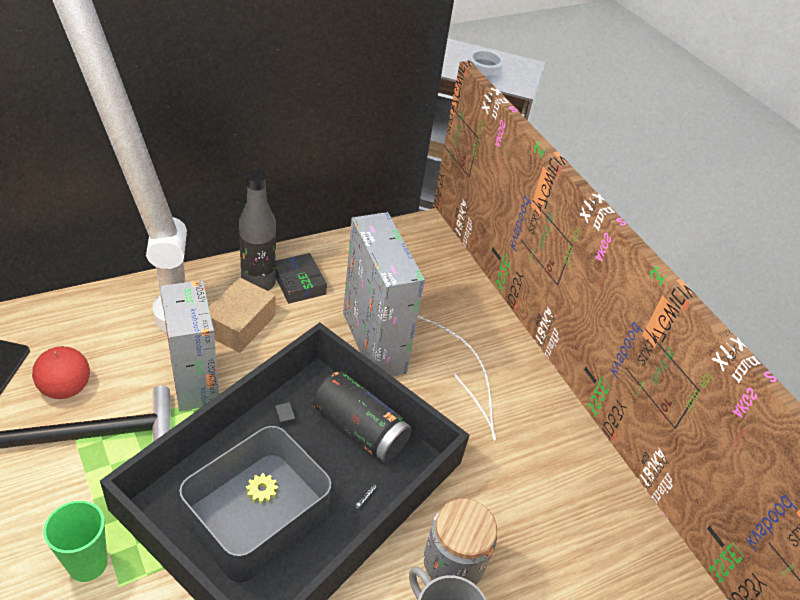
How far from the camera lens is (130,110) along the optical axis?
1.013 metres

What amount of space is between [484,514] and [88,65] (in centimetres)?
74.0

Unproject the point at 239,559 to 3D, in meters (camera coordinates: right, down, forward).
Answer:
(-0.197, 0.318, 0.959)

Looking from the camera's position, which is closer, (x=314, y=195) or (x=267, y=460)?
(x=267, y=460)

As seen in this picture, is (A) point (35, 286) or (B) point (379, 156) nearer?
(A) point (35, 286)

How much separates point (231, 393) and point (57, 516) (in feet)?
0.909

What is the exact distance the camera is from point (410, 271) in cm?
113.6

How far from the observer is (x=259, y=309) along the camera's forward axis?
4.171ft

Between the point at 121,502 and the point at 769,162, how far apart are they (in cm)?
316.6

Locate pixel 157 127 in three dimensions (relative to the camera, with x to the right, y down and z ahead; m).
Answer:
(-0.402, -0.286, 1.298)

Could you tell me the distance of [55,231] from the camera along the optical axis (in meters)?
1.352

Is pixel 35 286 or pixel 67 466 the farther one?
pixel 35 286

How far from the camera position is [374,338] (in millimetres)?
1208

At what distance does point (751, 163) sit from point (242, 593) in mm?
3035

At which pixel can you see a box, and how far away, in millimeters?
(300, 278), 1366 millimeters

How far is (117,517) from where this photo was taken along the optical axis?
103.9 centimetres

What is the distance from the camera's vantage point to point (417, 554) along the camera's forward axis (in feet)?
3.488

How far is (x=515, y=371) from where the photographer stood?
4.304 feet
